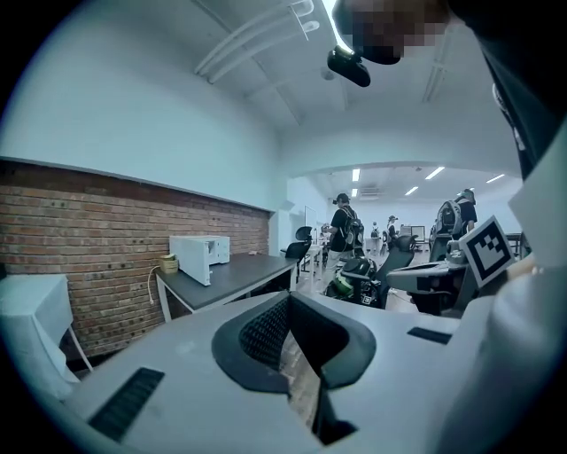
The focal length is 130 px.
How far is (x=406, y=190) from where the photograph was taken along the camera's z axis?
13.531 ft

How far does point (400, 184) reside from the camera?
4185mm

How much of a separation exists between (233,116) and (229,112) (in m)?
0.07

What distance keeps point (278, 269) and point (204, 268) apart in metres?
0.60

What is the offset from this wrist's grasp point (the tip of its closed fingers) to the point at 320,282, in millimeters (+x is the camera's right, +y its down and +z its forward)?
(691, 1085, 2398)

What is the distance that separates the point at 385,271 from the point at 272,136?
2.68m

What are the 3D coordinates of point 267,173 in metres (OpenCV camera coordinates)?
(-0.286, -0.865, 2.107)

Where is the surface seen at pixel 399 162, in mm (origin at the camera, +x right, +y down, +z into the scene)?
(1698, -942, 1524)

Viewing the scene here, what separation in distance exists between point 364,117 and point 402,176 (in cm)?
380.3

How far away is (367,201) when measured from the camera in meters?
4.90

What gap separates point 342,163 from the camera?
6.165 feet

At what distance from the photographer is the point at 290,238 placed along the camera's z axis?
8.739ft

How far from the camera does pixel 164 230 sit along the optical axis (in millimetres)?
895

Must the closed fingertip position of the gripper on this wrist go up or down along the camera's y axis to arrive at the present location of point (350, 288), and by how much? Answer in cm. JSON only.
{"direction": "down", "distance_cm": 48.1}

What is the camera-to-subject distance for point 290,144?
7.517 ft

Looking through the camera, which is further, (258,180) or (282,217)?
(282,217)

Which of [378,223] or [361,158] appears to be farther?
[378,223]

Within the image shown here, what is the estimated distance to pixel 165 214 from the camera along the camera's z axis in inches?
35.47

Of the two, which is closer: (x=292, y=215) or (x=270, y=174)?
(x=270, y=174)

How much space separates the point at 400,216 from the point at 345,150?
14.494ft

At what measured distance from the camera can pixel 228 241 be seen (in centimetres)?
116.5

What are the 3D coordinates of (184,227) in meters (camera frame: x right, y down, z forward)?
(-0.932, 0.016, 1.066)

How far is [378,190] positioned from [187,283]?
6.20 metres

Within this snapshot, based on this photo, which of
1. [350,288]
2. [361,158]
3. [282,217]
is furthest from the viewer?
[282,217]

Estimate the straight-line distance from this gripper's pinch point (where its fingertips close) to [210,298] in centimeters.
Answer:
61.3

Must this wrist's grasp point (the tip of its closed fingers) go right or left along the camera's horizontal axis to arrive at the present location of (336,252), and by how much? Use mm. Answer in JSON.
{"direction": "right", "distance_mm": 706}

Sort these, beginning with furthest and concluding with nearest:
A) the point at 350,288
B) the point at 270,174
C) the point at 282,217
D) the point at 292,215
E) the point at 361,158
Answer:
the point at 292,215 > the point at 282,217 > the point at 270,174 > the point at 361,158 > the point at 350,288
